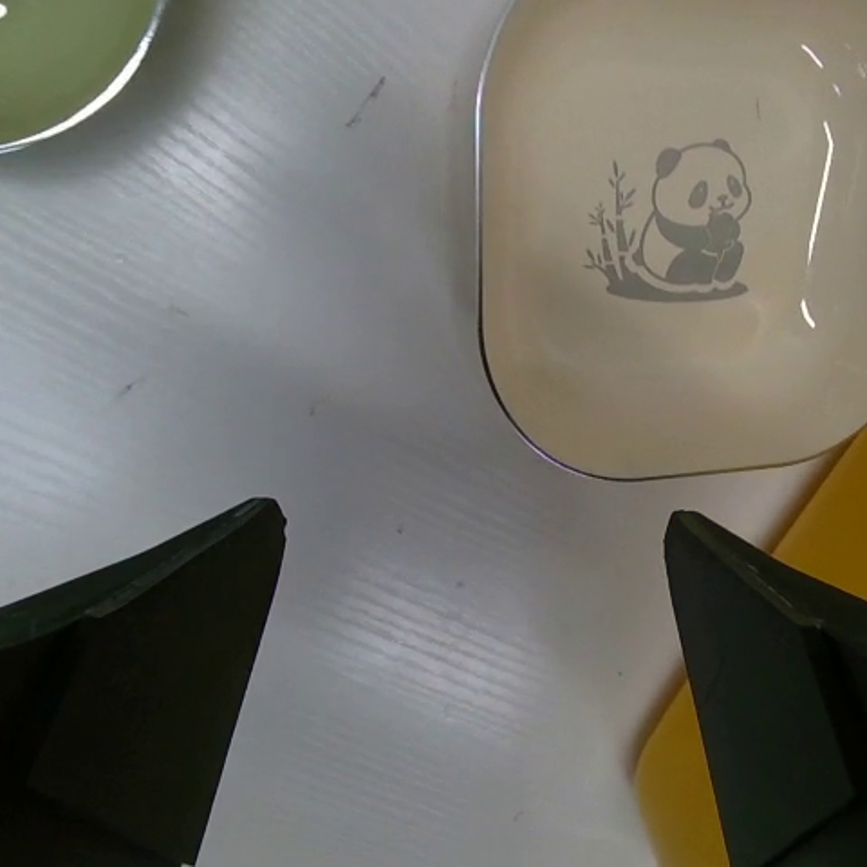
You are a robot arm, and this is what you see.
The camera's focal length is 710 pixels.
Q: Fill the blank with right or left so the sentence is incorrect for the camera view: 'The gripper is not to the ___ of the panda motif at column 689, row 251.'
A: Left
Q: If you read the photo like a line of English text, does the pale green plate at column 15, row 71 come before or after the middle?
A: Before
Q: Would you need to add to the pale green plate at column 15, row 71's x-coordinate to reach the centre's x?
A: Yes
